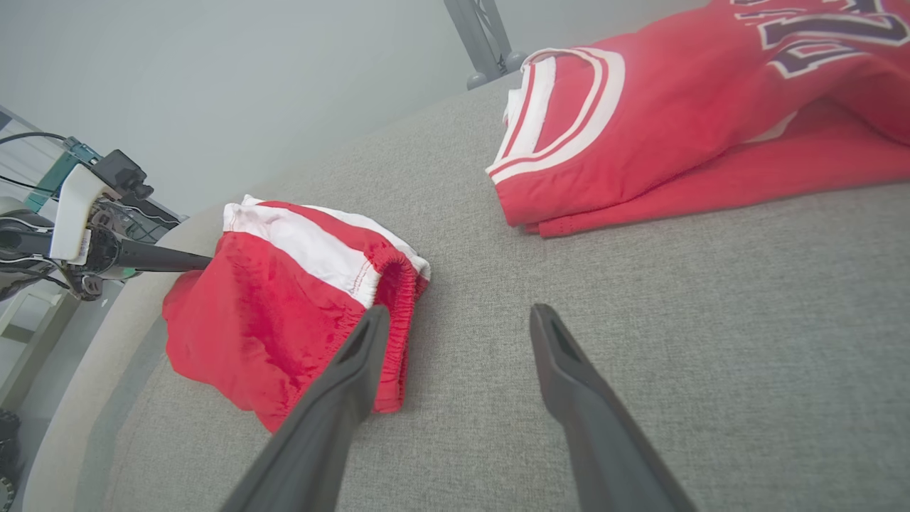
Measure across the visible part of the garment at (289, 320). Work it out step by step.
True span ≈ 14.5 cm
Opposite edges: (267, 428), (314, 206)
Span in the image = √((314 - 267)² + (428 - 206)²) = 227 px
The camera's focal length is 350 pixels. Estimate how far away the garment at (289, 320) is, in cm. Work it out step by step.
Depth = focal length · true span / span in the image = 350 · 14.5 / 227 = 22.4 cm
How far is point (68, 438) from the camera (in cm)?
39.4
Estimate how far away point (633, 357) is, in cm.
15.3
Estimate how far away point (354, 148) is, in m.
0.409
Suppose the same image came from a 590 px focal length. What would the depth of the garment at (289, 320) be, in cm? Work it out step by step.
Depth = focal length · true span / span in the image = 590 · 14.5 / 227 = 37.7 cm
